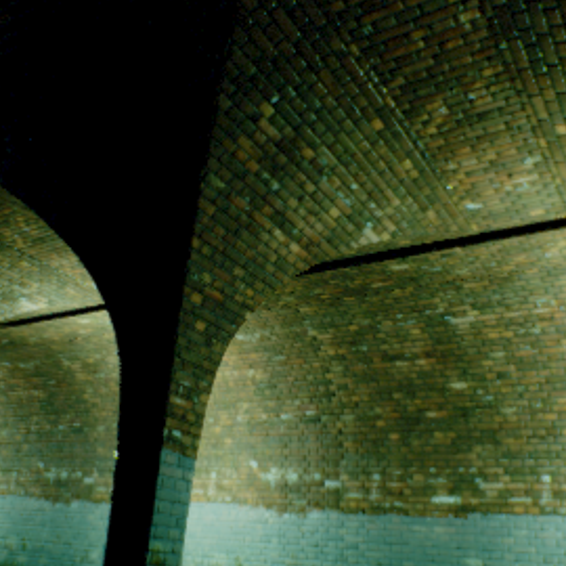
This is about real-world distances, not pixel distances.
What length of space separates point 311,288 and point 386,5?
436cm

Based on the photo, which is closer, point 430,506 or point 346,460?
point 430,506

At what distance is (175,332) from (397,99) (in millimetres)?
2460

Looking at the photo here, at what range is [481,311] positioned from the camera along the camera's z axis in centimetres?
827

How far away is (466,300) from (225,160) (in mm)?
4274

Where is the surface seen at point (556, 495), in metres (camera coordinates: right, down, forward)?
(3.25, 2.56, 8.13)

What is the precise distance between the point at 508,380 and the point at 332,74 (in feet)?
17.0

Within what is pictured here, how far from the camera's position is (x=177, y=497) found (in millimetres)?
5169

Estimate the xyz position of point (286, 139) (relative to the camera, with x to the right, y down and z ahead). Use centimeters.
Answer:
(1, -109, 521)

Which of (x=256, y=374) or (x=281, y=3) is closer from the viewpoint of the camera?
(x=281, y=3)

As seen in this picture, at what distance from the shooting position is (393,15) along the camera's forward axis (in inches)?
173

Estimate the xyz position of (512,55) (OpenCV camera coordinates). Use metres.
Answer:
(1.52, -1.50, 4.66)

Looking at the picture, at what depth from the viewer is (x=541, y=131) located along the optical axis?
539cm

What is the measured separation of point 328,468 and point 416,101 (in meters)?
6.11

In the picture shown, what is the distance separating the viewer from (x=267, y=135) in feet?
16.7

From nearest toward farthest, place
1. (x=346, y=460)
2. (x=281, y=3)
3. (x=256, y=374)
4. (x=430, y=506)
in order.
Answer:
1. (x=281, y=3)
2. (x=430, y=506)
3. (x=346, y=460)
4. (x=256, y=374)

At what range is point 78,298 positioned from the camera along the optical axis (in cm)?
919

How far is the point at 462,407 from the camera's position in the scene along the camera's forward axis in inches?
349

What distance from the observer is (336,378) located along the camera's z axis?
31.6ft

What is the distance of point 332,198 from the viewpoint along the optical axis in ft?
19.4

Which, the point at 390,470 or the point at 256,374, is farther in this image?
the point at 256,374

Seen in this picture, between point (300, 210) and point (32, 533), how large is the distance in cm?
981

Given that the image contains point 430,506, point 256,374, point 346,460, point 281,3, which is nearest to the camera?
point 281,3
